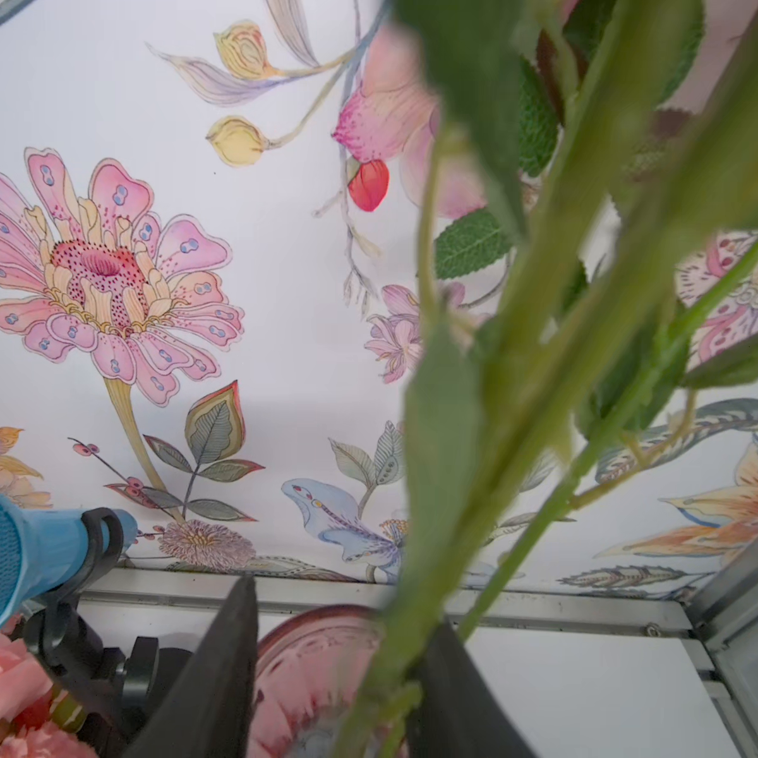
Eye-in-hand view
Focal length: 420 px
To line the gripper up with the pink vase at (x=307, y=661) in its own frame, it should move 0.7 cm to the left and 8.5 cm down.
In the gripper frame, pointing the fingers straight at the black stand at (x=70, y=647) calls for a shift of 11.7 cm to the left and 10.8 cm down.
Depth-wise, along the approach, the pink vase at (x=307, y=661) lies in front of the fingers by 3.8 cm.
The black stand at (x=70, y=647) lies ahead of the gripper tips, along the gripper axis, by 5.6 cm.
